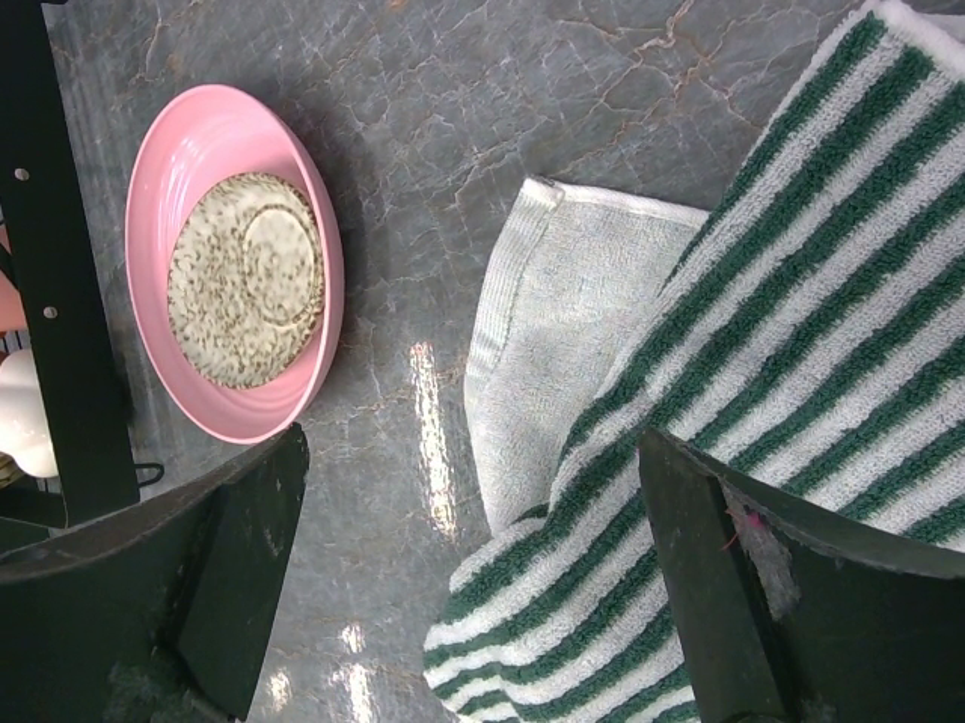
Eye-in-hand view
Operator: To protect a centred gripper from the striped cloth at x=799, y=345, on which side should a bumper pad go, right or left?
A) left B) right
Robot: B)
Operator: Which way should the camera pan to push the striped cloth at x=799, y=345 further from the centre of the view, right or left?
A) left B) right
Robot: A)
